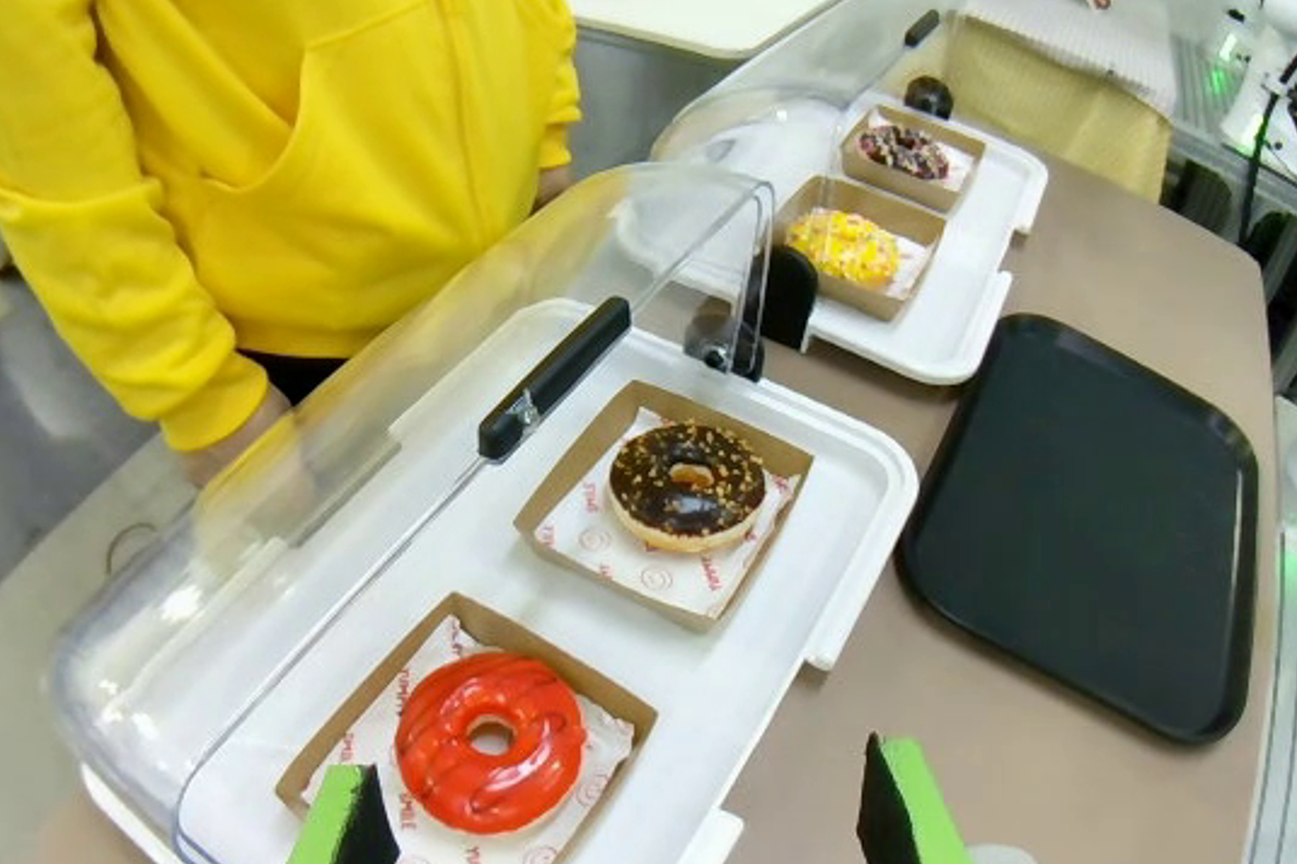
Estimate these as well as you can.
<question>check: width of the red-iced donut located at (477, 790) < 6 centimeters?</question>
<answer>No</answer>
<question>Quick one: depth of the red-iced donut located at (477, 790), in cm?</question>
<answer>38.4 centimeters</answer>
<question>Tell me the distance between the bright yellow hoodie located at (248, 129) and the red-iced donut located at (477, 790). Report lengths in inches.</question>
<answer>15.7 inches</answer>
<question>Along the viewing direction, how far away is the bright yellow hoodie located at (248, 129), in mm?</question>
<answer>475 millimeters</answer>
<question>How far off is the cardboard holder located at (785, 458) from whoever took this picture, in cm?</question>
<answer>53.9 centimeters</answer>
